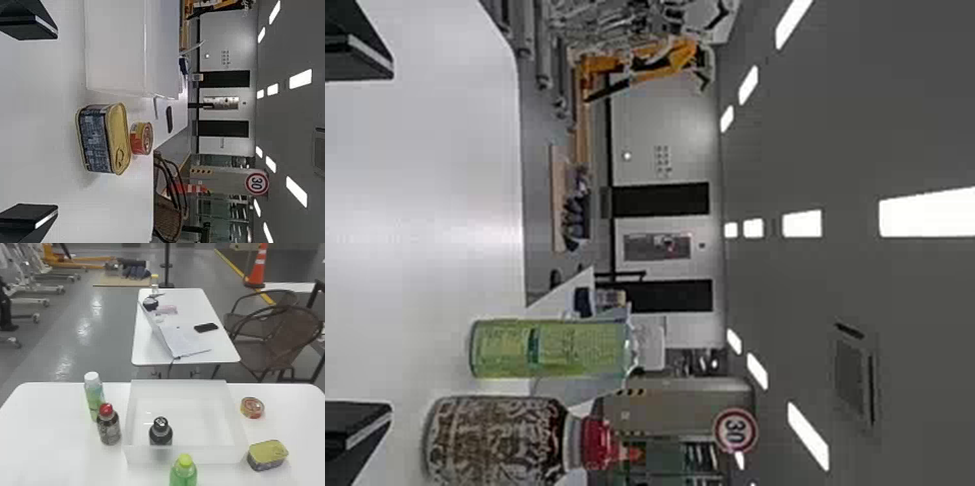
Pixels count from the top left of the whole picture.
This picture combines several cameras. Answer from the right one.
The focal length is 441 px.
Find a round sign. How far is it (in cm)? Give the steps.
Position in the image: (735, 429)
Edges: (735, 408), (735, 452)
Apparent size = 452 − 408 = 44 px
True size ≈ 45.9 cm
Depth = focal length × true size / apparent size = 441 × 45.9 / 44 = 460.0 cm
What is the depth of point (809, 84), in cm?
496.4
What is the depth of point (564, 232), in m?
5.054
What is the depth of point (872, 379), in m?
3.595
